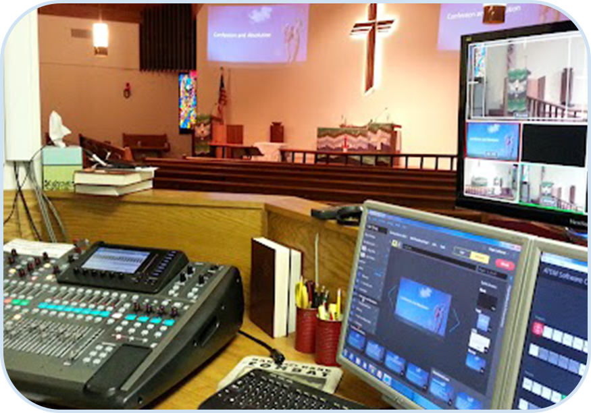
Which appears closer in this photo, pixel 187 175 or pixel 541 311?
pixel 541 311

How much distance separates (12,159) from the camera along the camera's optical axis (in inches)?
77.4

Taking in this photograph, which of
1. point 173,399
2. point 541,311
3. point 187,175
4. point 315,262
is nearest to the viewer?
point 541,311

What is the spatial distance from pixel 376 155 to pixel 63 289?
8.17m

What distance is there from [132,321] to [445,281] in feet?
2.28

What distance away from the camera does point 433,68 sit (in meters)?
9.71

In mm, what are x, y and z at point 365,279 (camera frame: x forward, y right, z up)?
(1211, 137, -143)

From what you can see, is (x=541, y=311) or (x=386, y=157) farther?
(x=386, y=157)

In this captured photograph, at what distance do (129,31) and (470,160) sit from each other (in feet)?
38.5

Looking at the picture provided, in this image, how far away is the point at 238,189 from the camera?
5047 millimetres

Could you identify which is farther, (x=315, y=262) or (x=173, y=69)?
(x=173, y=69)

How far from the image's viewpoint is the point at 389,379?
1.10 m

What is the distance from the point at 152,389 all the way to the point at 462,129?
41.7 inches

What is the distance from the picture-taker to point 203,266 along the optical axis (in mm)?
1561

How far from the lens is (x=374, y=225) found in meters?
1.20

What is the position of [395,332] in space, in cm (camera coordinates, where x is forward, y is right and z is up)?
(111, 18, -23)

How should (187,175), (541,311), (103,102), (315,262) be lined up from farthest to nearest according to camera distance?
(103,102) > (187,175) > (315,262) > (541,311)

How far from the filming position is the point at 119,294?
1.45 meters

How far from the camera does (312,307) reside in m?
1.50

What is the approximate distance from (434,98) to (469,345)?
363 inches

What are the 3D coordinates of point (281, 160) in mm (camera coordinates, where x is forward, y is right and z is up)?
(10664, -244, 797)

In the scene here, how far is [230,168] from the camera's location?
242 inches

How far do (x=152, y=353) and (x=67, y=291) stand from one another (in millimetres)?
373
